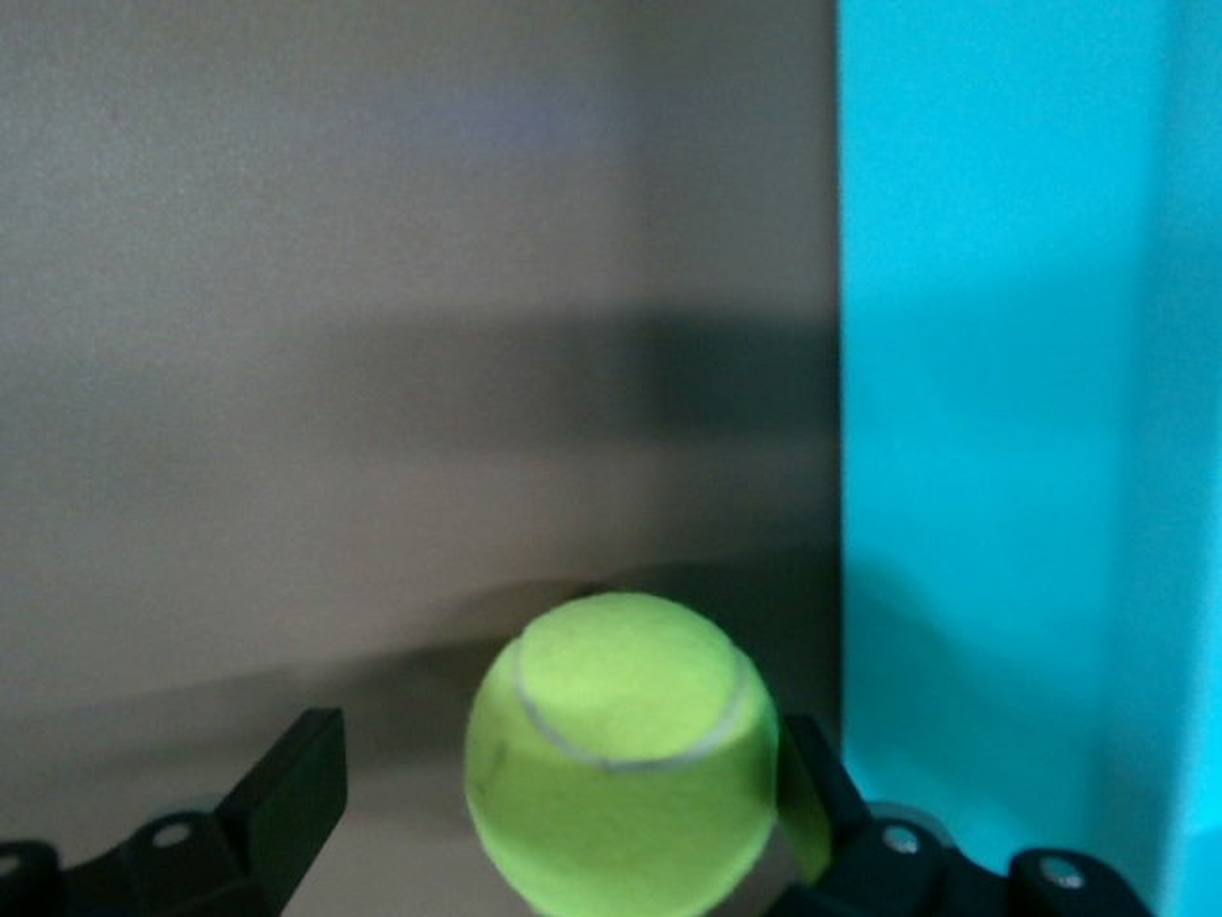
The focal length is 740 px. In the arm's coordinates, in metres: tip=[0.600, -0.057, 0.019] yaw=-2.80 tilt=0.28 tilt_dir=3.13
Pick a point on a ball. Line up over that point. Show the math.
Ball: pixel (619, 747)
Where the gripper would land: (567, 730)
Error right in the picture ≈ 0.004 m
Error up in the picture ≈ 0.014 m (as if seen from straight overhead; perspective puts the point's pixel below the landing spot)
Picture right, in the arm's axes = (cos(yaw), sin(yaw)) = (cos(-2.80), sin(-2.80)) = (-0.942, -0.335)
Picture up, in the arm's axes = (-sin(yaw), cos(yaw)) = (0.335, -0.942)
Move = error right × picture right + error up × picture up = 0.004 × (-0.942, -0.335) + 0.014 × (0.335, -0.942) = (0.001, -0.015) m
Goal = tip + move = (0.600, -0.057) + (0.001, -0.015) = (0.601, -0.072) m
Distance to move = √(0.001² + (-0.015)²) = 0.015 m
Already lined up (within 0.02 m)? 0.015 < 0.02, so yes
